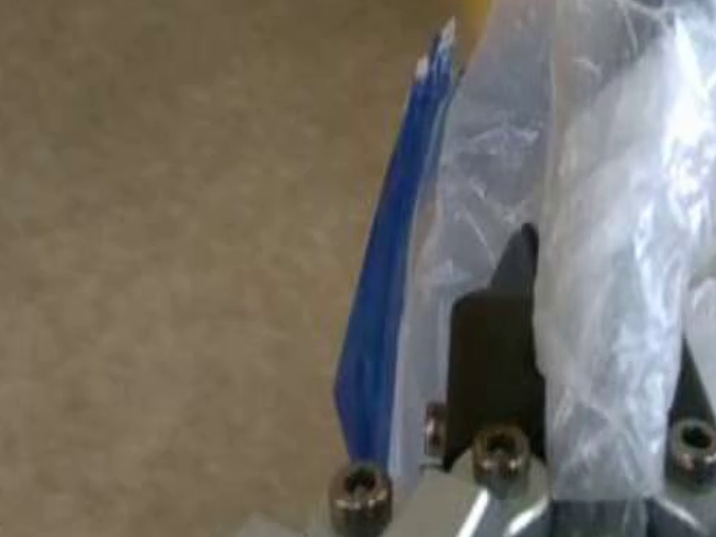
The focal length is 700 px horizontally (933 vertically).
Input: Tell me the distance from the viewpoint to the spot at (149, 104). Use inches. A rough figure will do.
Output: About 22 inches
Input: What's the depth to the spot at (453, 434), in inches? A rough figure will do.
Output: About 4 inches
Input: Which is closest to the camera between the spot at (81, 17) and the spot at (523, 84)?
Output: The spot at (523, 84)
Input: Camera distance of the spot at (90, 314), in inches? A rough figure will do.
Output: About 19 inches
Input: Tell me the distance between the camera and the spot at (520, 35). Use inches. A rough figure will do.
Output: About 6 inches
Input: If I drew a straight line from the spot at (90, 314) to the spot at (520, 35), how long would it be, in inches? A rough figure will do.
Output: About 16 inches
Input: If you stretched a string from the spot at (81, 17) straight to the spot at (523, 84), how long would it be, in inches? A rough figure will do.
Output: About 20 inches
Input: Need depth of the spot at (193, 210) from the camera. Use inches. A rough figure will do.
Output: About 21 inches
